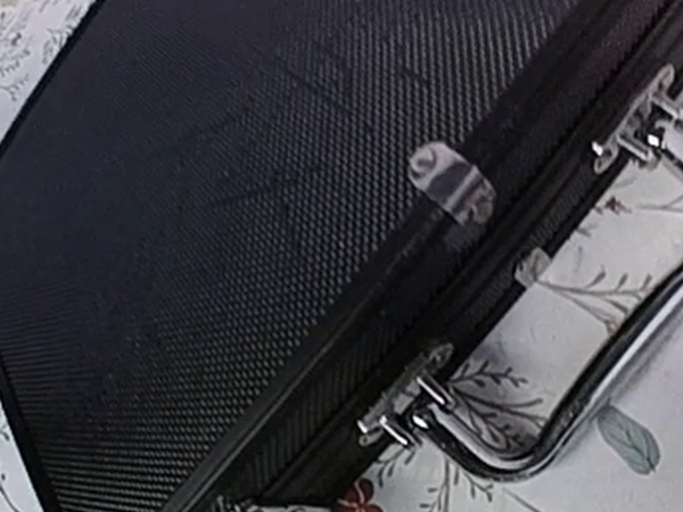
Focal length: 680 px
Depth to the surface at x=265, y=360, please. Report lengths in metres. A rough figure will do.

approximately 0.15 metres

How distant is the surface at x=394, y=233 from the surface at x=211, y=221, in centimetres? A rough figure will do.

approximately 6 centimetres

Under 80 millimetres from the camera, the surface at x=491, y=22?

no

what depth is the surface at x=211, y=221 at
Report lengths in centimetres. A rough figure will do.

approximately 18 centimetres

